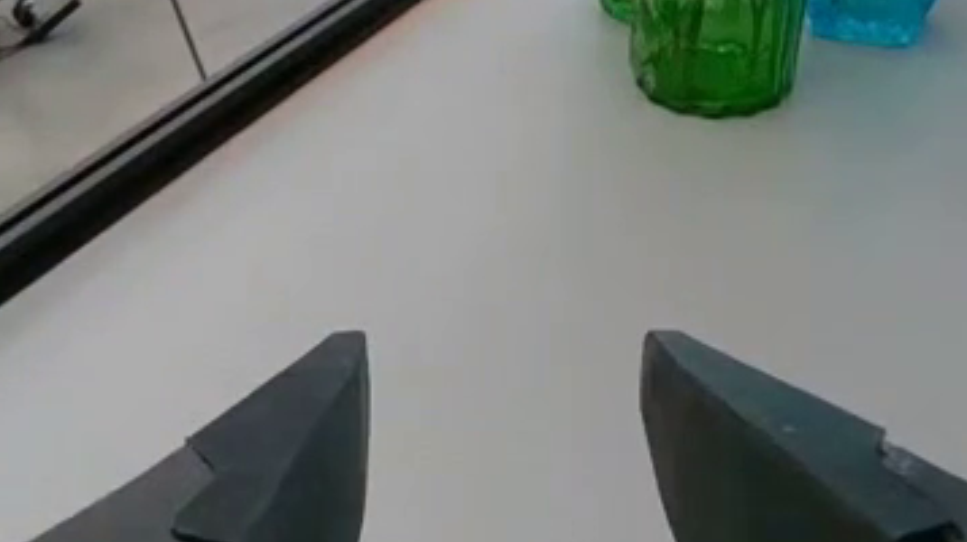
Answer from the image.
Projected onto the approach axis, the distance from the fingertips to the green vase at (719, 23) comes to 0.250 m.
Measured left/right from the fingertips, the green vase at (719, 23) sits 0.102 m right.
The TCP, moving up or down in the tool frame to center on the green vase at (719, 23), needs to go 0.016 m up.
